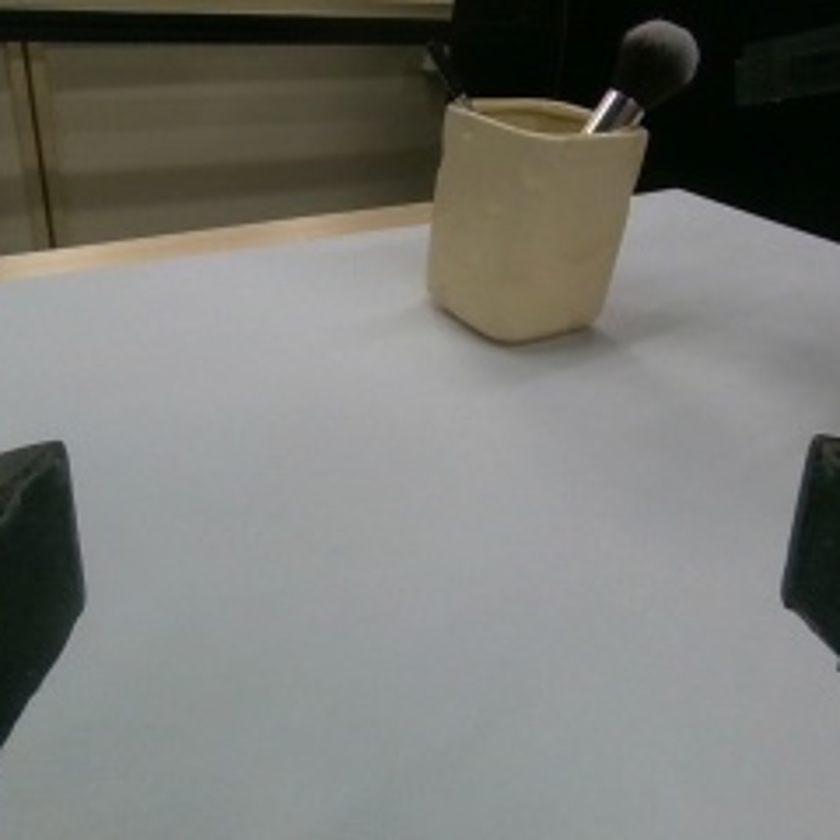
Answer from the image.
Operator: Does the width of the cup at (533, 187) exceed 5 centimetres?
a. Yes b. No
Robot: a. Yes
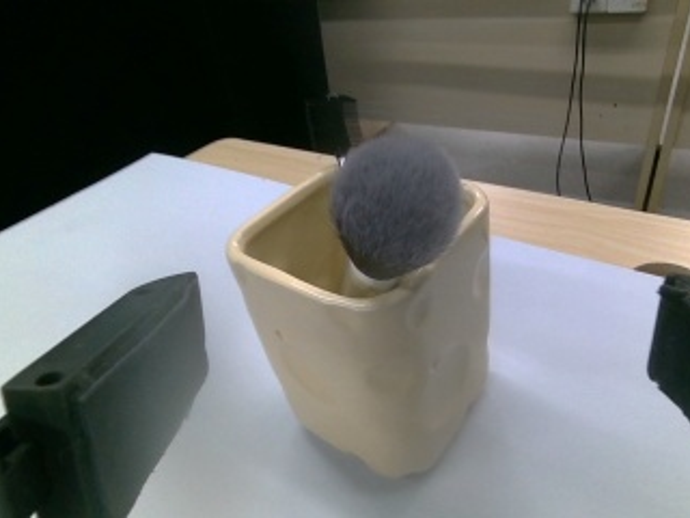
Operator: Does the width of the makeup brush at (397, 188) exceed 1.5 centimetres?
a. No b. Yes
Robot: b. Yes
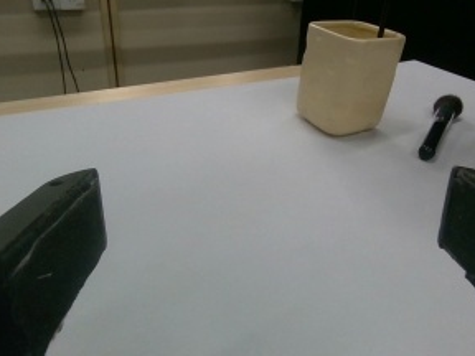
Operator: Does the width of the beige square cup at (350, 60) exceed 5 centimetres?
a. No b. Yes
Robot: b. Yes
